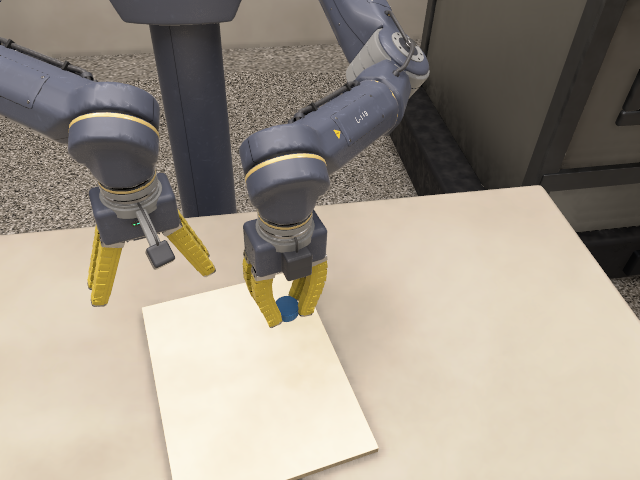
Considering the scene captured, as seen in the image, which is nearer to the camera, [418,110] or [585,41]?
[585,41]

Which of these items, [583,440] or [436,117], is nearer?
[583,440]

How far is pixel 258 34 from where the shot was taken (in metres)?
3.348

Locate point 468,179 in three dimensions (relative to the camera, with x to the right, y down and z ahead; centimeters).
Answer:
(56.9, -23.2, 218.8)

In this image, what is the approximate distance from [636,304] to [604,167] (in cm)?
59.9

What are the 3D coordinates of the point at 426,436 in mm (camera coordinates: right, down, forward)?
(155, 286, 830)

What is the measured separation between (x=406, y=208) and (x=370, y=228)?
102mm

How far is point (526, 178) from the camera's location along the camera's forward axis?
5.899ft

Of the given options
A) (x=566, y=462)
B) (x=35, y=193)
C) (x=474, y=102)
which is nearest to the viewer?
(x=566, y=462)

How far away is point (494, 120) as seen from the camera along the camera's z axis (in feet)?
6.564

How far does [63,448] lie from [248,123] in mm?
2192

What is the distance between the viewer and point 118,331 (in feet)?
3.103

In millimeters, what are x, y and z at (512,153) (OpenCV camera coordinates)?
(641, -288, 1899)

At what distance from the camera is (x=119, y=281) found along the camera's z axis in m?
1.024

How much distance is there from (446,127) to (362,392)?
1786 millimetres

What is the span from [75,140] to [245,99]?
2.507 metres

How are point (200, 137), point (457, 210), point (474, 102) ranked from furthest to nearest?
point (474, 102) → point (200, 137) → point (457, 210)

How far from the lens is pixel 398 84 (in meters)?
0.779

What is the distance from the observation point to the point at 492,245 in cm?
112.3

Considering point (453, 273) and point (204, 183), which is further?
point (204, 183)

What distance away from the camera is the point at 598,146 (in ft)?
5.614

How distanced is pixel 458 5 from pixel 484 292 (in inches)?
60.93

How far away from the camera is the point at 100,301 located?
0.717 meters
